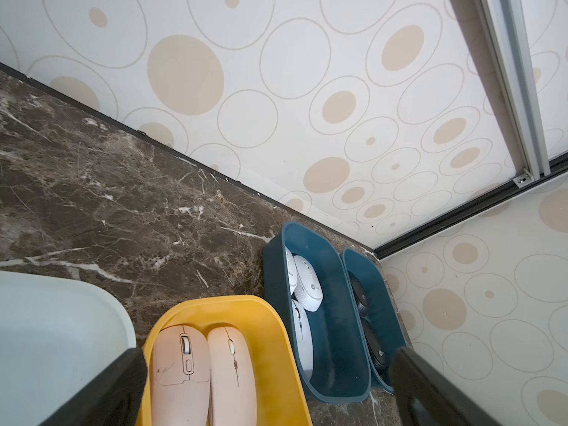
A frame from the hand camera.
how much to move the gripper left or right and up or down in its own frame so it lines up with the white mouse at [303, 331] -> Right 5.4 cm, down 21.6 cm
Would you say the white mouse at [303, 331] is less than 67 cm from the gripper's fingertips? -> Yes
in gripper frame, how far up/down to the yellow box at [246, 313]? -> Down 14.5 cm
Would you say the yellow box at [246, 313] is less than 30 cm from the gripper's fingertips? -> Yes
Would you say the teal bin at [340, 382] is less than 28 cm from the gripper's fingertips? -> No
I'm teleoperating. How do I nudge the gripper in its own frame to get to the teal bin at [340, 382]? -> Right 11.2 cm, down 28.9 cm, forward 17.2 cm
